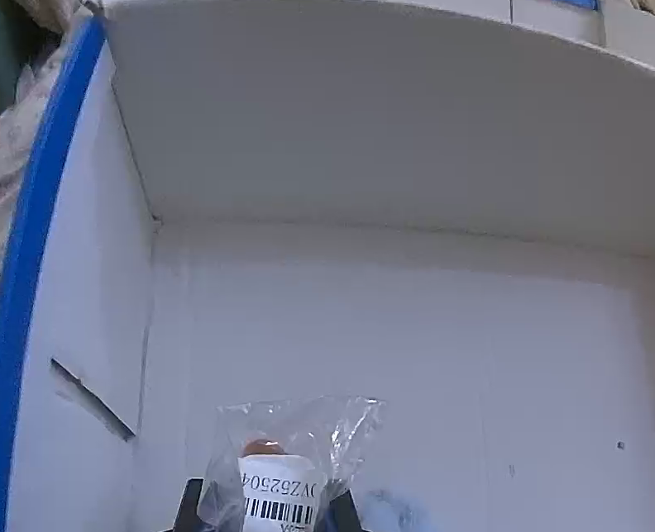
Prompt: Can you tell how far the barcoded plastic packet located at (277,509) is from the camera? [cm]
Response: 10.0

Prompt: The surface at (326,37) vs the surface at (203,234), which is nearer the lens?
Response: surface at (326,37)

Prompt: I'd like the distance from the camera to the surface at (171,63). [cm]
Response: 16.2

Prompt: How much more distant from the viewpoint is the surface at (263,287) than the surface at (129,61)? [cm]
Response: 7.2

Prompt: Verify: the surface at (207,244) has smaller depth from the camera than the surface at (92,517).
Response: no

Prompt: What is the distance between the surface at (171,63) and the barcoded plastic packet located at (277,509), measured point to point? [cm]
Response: 14.5

